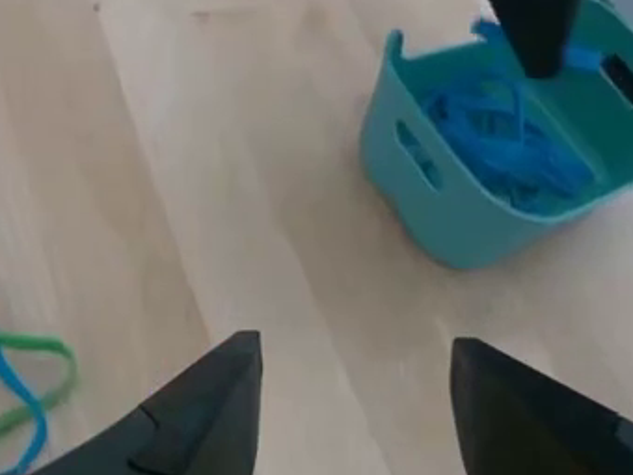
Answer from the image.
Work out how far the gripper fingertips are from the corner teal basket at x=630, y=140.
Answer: 27 centimetres
